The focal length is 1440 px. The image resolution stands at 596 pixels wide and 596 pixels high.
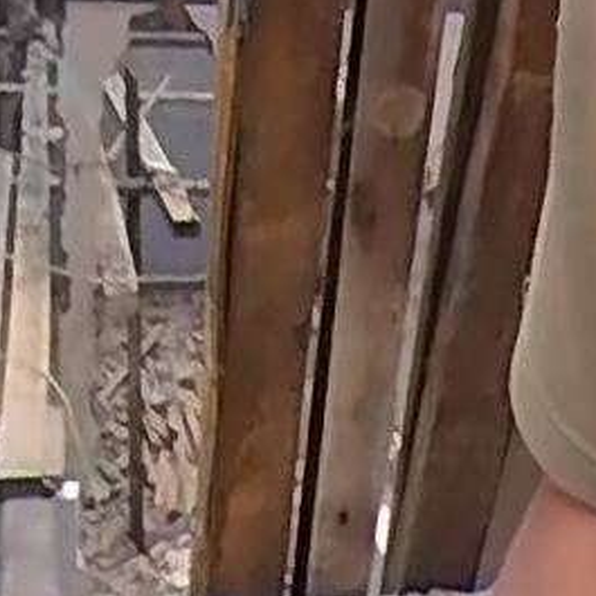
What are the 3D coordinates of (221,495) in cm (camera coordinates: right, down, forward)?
(-5.1, 13.3, 96.7)

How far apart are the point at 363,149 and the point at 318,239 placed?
0.08m

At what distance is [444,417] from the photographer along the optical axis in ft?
3.08

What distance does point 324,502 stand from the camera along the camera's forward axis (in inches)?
38.51

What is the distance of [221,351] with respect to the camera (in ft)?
2.94

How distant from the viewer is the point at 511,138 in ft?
2.69

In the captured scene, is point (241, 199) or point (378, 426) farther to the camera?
point (378, 426)

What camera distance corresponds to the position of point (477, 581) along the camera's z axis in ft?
3.39

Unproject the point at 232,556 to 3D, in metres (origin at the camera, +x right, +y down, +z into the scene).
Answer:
(-0.045, 0.181, 1.003)

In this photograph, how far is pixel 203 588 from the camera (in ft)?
3.33

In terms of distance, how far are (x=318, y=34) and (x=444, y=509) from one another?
36.4cm

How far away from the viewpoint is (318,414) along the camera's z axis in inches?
37.55

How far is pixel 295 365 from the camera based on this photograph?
3.032 ft

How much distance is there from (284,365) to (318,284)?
0.06m

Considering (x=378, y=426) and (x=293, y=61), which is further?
(x=378, y=426)

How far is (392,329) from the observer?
2.925 ft

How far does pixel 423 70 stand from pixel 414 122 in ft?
0.11

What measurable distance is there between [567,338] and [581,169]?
51mm

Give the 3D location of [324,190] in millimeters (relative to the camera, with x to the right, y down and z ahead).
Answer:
(16, -65, 869)

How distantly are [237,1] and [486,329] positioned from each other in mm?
260
